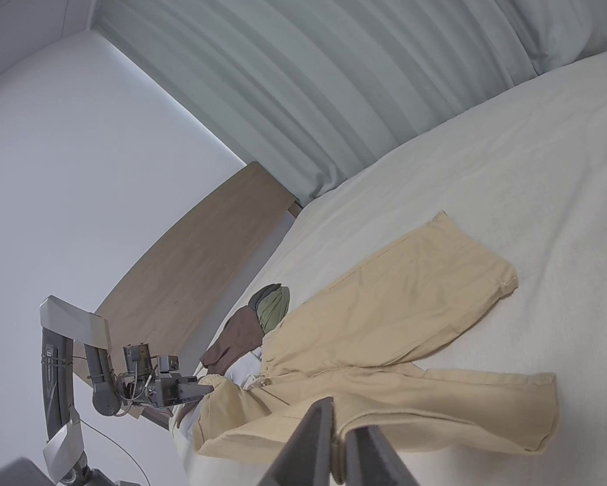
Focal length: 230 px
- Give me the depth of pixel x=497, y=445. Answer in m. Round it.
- I'd estimate 0.08 meters.
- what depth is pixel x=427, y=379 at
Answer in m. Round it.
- About 0.18 meters.
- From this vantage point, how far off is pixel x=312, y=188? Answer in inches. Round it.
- That's 58 inches.
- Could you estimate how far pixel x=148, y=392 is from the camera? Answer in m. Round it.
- I'd say 0.35 meters.
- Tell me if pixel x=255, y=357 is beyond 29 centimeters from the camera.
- yes
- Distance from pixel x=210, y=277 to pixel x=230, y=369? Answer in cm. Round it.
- Roughly 67 centimeters in a straight line.
